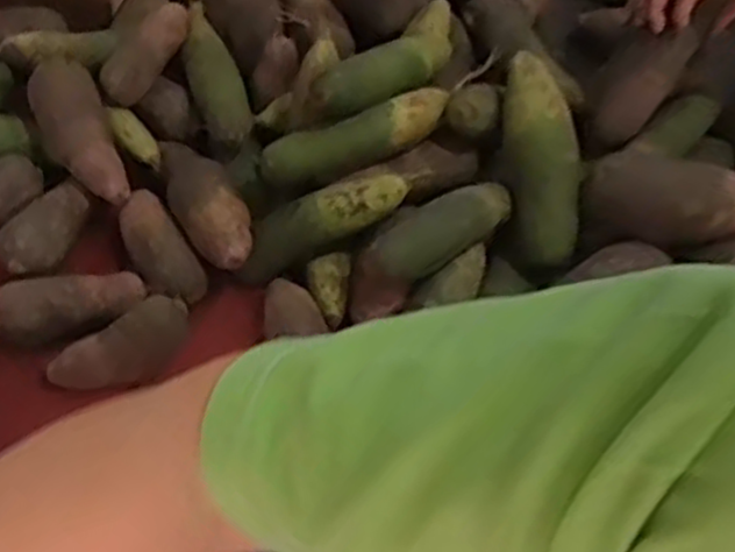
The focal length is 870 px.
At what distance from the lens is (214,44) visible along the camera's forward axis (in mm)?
1040

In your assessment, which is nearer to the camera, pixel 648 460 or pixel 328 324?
pixel 648 460

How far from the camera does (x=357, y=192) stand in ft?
3.06

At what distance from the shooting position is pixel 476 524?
234 millimetres

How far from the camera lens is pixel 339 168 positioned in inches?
38.03

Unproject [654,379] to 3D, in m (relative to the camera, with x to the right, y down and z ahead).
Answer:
(0.058, 0.023, 0.211)

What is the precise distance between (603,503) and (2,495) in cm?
20.6

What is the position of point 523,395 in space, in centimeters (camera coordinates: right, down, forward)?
(3.5, 2.9, 22.7)

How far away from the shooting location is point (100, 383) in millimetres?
855

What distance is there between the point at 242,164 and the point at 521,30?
386mm

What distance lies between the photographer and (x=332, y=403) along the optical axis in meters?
0.26

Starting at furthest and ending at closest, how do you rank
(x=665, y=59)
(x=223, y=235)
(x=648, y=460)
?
(x=665, y=59)
(x=223, y=235)
(x=648, y=460)

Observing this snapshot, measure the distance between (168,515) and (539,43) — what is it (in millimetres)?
968

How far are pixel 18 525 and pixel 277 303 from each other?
64.5cm

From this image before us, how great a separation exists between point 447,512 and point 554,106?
774 millimetres

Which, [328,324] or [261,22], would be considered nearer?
[328,324]

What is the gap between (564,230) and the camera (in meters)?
0.93

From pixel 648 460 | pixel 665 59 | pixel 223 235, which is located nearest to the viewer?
pixel 648 460

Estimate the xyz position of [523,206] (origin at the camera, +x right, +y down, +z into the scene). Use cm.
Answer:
(14.1, -6.5, 94.8)

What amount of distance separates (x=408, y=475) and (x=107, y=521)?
0.13 meters

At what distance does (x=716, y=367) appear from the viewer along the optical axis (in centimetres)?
20.2

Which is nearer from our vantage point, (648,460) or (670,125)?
(648,460)

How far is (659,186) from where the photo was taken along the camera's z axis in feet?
3.05
